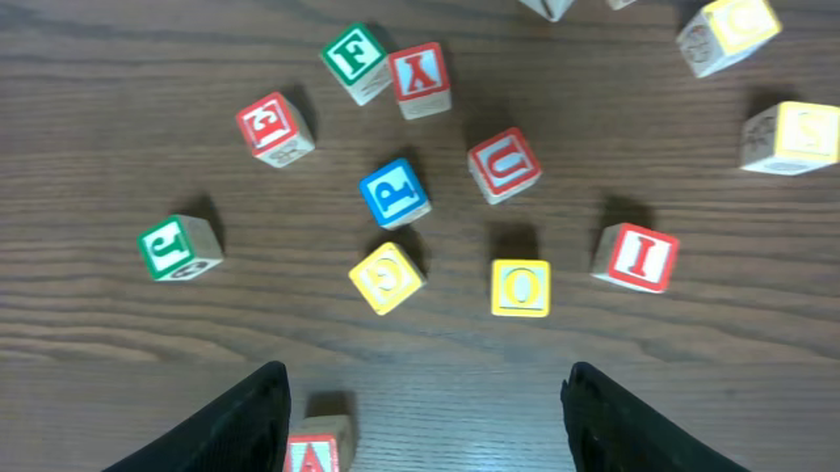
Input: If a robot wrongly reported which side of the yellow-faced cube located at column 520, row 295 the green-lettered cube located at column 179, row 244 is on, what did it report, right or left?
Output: right
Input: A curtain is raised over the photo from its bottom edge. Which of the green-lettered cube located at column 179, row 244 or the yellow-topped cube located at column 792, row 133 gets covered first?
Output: the green-lettered cube
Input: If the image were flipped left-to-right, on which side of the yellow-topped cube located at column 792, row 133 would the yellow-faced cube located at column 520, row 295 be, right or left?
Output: right
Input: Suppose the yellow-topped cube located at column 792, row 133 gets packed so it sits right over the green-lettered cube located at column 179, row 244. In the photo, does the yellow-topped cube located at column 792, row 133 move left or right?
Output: left
